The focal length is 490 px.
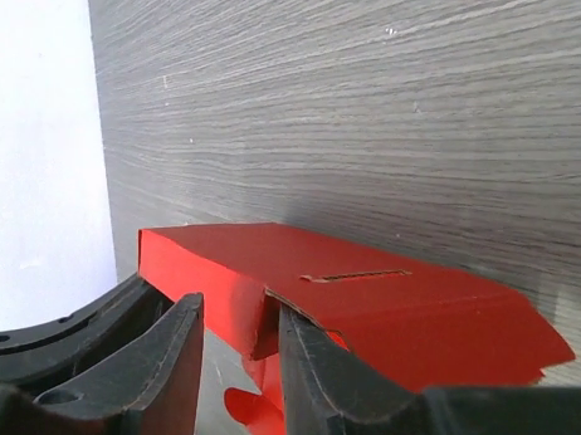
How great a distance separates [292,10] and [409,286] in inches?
6.26

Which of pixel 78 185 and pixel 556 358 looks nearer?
pixel 556 358

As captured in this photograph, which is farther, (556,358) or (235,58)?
(235,58)

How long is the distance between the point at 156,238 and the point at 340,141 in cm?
9.6

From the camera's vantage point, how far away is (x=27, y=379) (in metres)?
0.200

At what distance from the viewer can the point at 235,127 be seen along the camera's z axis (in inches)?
12.39

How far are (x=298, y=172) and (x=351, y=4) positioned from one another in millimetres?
85

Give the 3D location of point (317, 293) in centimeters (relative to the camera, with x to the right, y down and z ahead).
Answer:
(0.7, 2.2, 14.0)

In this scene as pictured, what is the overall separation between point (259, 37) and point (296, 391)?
228 millimetres

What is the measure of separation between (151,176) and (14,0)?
0.329 metres

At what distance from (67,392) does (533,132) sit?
14.8cm

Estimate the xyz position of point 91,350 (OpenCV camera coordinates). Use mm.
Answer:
(-93, 62, 219)

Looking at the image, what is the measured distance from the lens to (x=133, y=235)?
1.787 feet

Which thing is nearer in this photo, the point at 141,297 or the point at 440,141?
the point at 440,141

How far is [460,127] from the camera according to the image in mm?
179

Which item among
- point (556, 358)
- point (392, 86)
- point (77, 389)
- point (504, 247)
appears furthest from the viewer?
point (392, 86)

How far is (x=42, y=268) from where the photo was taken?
0.659 m

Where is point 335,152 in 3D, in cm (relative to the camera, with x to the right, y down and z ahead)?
(2.1, -3.0, 23.7)

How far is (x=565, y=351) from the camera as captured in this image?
151 mm

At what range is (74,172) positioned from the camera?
661 millimetres

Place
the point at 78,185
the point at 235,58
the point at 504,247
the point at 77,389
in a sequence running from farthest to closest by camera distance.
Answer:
the point at 78,185 → the point at 235,58 → the point at 504,247 → the point at 77,389

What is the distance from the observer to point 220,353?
15.03 inches

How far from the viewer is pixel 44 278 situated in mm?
663
